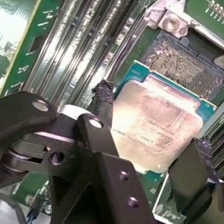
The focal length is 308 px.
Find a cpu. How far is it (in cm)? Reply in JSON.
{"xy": [160, 117], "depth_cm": 14.0}
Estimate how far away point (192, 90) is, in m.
0.18
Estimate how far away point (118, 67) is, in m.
0.18
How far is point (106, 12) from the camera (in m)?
0.16
